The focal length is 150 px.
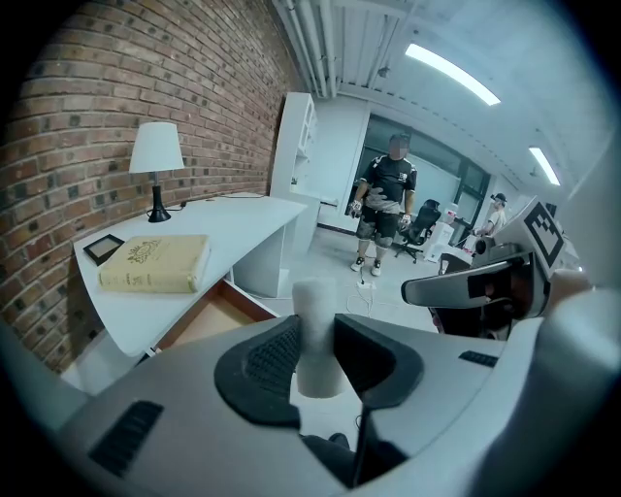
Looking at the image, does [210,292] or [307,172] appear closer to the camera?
[210,292]

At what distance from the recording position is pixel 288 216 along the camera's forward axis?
0.778 m

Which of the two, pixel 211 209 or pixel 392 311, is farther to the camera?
pixel 392 311

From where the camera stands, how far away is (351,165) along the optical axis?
2.556 m

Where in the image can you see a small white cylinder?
(316, 336)

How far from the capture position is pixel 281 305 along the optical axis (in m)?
1.119

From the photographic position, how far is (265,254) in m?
1.003

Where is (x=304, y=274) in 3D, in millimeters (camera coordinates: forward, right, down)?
(1540, -88, 302)

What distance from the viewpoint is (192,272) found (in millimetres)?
209

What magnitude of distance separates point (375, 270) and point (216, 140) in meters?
2.052

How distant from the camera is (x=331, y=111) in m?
2.174

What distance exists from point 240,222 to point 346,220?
264.4cm

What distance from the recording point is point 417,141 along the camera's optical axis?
93.92 inches

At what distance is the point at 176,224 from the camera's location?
0.424m

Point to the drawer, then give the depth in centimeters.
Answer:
[209,315], 40.2 centimeters

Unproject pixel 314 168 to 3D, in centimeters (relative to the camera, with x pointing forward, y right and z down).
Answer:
(263.1, 4.6, -149.6)

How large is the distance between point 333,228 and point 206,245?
9.428 feet

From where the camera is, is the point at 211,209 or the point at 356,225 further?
the point at 356,225

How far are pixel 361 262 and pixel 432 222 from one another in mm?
1629
